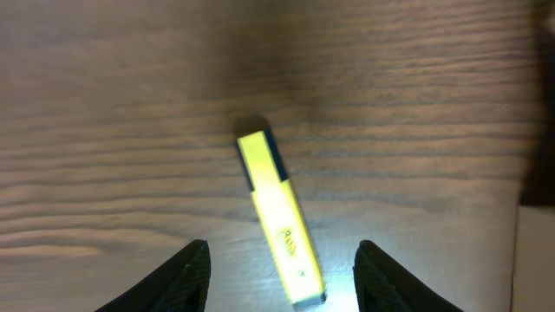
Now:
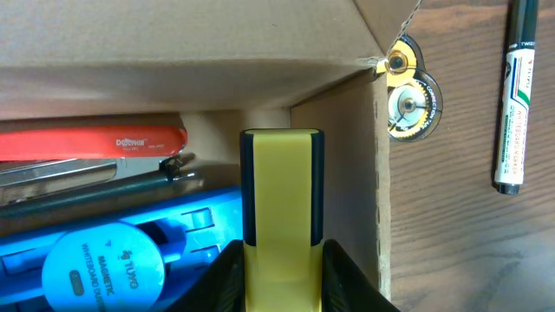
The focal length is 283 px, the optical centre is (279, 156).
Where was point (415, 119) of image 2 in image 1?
out of view
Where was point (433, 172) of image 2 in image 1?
out of view
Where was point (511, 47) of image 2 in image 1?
out of view
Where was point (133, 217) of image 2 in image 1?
out of view
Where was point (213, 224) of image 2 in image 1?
out of view
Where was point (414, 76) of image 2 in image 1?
out of view
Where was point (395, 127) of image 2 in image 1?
out of view
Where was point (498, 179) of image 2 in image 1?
out of view
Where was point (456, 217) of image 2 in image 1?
out of view
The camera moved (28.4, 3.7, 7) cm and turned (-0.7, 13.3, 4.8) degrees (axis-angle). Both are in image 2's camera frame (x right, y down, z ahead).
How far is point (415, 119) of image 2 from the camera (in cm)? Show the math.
Same point in image 1: out of view, so can't triangulate
Estimated depth: about 18.0 cm
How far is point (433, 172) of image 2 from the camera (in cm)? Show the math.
Same point in image 1: out of view, so can't triangulate
Estimated depth: about 19.8 cm
